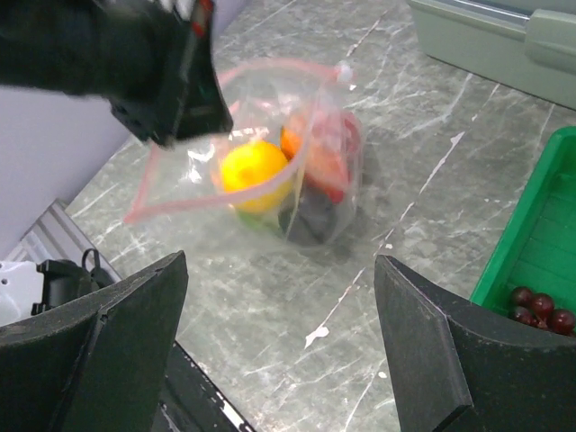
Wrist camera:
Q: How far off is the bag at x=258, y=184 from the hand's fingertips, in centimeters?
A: 23.7 centimeters.
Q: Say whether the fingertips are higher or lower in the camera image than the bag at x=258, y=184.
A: Lower.
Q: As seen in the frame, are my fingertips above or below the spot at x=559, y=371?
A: Above.
